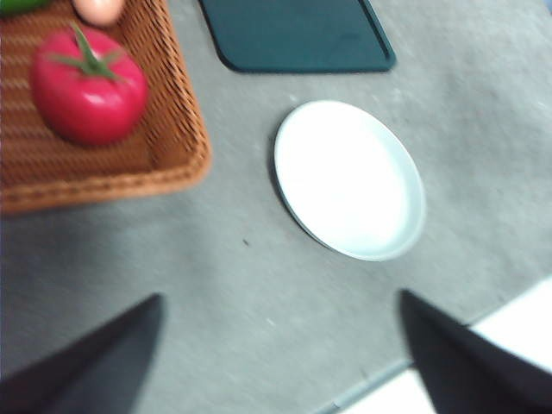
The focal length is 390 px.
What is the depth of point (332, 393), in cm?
34.0
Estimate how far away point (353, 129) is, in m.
0.469
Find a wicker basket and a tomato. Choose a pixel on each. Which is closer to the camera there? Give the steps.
Wicker basket: at (185, 129), depth ~ 31.3 cm
Tomato: at (87, 84), depth ~ 27.0 cm
Comparison: 27.0 < 31.3
Closer: tomato
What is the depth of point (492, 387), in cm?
7.7
